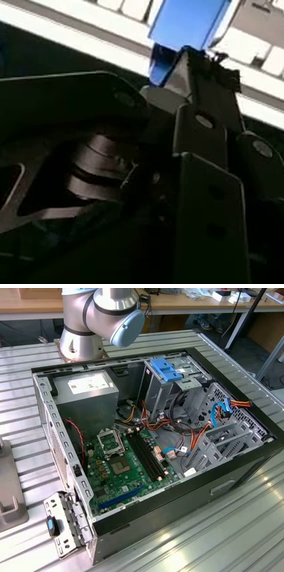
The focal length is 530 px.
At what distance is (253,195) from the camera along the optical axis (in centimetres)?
11.0

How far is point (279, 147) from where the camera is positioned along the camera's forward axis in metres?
1.361

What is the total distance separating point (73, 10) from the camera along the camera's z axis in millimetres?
348

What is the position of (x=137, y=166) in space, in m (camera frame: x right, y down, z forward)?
(-0.001, 0.005, 0.117)

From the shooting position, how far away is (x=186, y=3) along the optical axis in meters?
0.177

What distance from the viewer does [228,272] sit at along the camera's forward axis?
77mm

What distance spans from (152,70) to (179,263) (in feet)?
0.404

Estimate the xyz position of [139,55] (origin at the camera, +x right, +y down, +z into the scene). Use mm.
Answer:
(-2, -59, 360)

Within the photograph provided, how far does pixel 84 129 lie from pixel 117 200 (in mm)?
20

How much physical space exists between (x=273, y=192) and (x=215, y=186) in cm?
2.0

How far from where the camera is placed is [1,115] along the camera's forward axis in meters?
0.095

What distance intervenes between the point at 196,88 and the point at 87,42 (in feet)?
0.743

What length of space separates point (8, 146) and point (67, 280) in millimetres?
28

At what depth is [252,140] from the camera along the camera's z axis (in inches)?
5.04

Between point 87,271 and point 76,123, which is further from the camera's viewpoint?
point 76,123

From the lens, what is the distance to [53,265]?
0.249ft

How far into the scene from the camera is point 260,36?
33.9 centimetres

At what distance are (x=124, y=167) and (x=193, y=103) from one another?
3.1 cm

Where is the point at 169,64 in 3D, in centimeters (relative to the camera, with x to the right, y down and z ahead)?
(1.0, -2.8, 18.7)
